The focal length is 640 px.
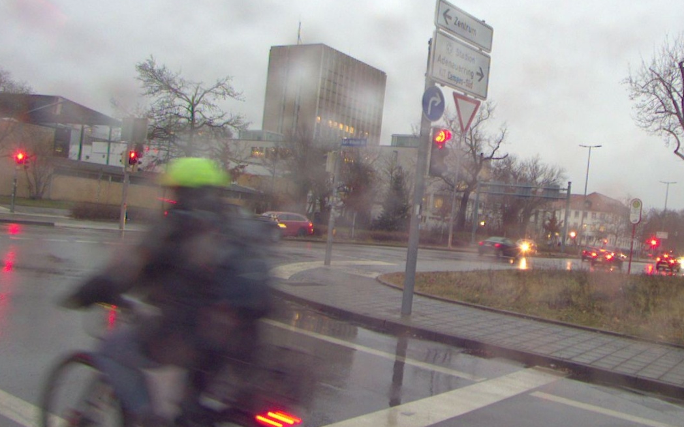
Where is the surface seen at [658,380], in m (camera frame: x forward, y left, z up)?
(7.54, -3.98, -2.01)

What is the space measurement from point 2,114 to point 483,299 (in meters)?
40.3

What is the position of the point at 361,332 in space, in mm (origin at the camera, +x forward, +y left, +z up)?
(9462, -302, -1691)

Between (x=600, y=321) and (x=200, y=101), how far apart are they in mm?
50957

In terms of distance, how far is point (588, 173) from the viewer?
69.7m

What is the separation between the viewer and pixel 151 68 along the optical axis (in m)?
53.4

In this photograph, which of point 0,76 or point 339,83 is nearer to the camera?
point 339,83

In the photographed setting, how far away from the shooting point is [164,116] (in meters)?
55.0

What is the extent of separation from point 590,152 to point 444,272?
57763 mm

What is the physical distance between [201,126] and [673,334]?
171ft

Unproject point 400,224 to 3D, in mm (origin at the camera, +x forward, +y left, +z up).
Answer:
(78242, -7269, -1284)

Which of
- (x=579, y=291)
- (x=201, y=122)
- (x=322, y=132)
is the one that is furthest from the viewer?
(x=322, y=132)

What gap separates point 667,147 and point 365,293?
58.4 feet

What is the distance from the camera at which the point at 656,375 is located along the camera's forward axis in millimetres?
7798

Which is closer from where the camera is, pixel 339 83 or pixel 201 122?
pixel 339 83

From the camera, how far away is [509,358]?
8.79m

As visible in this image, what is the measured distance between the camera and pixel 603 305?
1262cm

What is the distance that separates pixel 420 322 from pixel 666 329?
15.3ft

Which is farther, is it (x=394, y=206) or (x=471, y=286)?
(x=394, y=206)

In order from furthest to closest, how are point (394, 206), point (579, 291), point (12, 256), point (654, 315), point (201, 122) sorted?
1. point (394, 206)
2. point (201, 122)
3. point (579, 291)
4. point (12, 256)
5. point (654, 315)

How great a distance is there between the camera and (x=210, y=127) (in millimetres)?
58018

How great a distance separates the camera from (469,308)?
12106 mm

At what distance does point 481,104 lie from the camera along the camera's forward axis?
11620 mm
